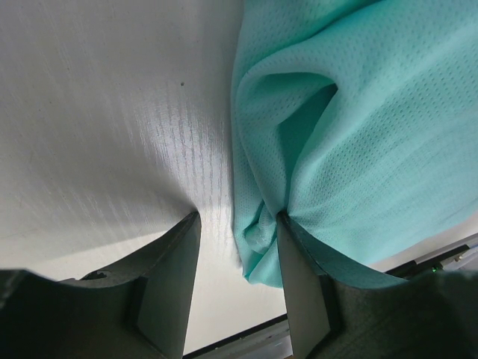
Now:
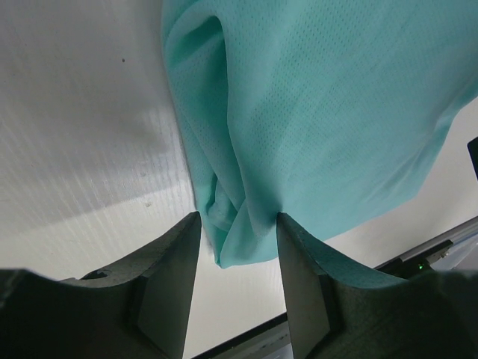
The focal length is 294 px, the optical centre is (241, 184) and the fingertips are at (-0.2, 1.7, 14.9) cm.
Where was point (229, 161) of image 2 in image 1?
[284, 194]
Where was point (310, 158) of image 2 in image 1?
[377, 204]
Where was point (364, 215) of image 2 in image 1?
[409, 243]
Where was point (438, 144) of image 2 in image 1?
out of view
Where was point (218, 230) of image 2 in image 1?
[254, 253]
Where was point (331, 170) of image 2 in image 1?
[398, 215]
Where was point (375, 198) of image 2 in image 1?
[426, 232]
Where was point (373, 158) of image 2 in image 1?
[444, 201]
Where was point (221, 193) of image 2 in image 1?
[269, 222]
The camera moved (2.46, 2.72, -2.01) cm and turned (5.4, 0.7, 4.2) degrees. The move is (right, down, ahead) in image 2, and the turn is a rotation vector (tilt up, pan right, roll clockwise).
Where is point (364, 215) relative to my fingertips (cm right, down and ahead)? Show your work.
Same point in image 1: (409, 243)
Lens distortion: small
Corrected for the turn = (409, 243) rotated by (-5.4, -0.7, -4.2) degrees = (413, 259)
Shift in x = 413 − 364 = 49 px
Pixels from centre = 413 − 241 = 172 px
Depth = (focal length × move right − pixels from centre × move ahead) ÷ shift = (294 × 2.46 − 172 × (-2.01)) ÷ 49 = (723.24 − (-345.72)) ÷ 49 = 1068.96 ÷ 49 = 21.8 cm
Right of the camera = (x − centre x) × depth ÷ focal length = (364 − 241) × 21.8 ÷ 294 = 9.1 cm
Down from the camera = (y − centre y) × depth ÷ focal length = (215 − 184) × 21.8 ÷ 294 = 2.3 cm
From the fingertips = (right, down, depth) − fingertips = (9.1, 2.3, 21.8) − (-0.2, 1.7, 14.9) = (9.3, 0.6, 6.9) cm
Between the fingers? no
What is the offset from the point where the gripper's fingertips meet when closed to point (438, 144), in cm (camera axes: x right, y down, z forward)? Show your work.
Same point in image 1: out of view, so can't triangulate
Depth by eye ≈ 19.0 cm
Right of the camera ≈ 12.9 cm
Down from the camera ≈ -2.6 cm
From the fingertips = (right, down, depth) − fingertips = (12.9, -2.6, 19.0) − (-0.2, 1.7, 14.9) = (13.1, -4.3, 4.1) cm
Between the fingers? no
